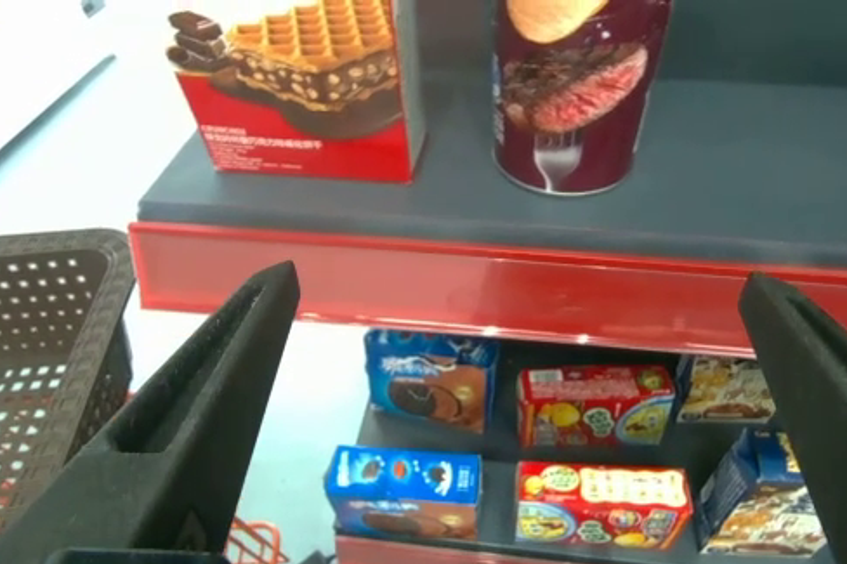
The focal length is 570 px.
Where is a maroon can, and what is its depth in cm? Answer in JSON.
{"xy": [580, 45], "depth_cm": 19.2}
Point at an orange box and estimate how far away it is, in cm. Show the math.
Pixel: (622, 505)
Endpoints: (520, 501), (691, 509)
Size in pixels = sqrt((691 - 520)^2 + (509 - 501)^2) = 171 px
Physical size ≈ 13.8 cm
Depth = focal length * physical size / size in pixels = 570 * 13.8 / 171 = 46.0 cm
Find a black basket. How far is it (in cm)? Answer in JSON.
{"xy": [25, 353], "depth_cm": 34.1}
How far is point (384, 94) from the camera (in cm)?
21.8
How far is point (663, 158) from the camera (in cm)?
25.3
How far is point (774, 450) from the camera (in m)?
0.415
